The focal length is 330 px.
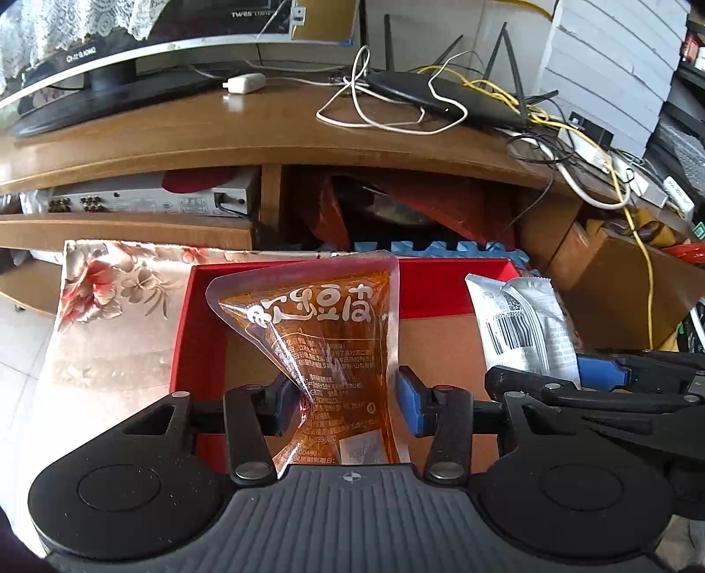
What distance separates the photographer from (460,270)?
0.283 m

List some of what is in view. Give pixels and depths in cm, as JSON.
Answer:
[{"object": "orange packet", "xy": [326, 353], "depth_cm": 13.2}]

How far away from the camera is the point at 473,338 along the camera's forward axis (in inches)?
11.91

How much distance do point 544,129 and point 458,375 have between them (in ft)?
1.316

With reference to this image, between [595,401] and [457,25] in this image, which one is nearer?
[595,401]

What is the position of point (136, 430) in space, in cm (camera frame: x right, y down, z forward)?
(-5.8, 3.6, 6.9)

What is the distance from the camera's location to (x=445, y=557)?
0.037 m

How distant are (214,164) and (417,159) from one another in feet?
0.592

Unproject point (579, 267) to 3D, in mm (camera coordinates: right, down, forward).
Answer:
(304, -40, 366)

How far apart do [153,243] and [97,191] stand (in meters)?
0.129

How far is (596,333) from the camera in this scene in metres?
0.448

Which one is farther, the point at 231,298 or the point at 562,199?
the point at 562,199

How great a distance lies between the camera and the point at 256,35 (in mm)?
330

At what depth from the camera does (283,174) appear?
310 mm

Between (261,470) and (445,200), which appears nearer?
(261,470)

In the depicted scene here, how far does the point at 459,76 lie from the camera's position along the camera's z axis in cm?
42.7

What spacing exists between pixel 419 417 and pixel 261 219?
29.8cm

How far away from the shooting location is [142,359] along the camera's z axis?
239mm
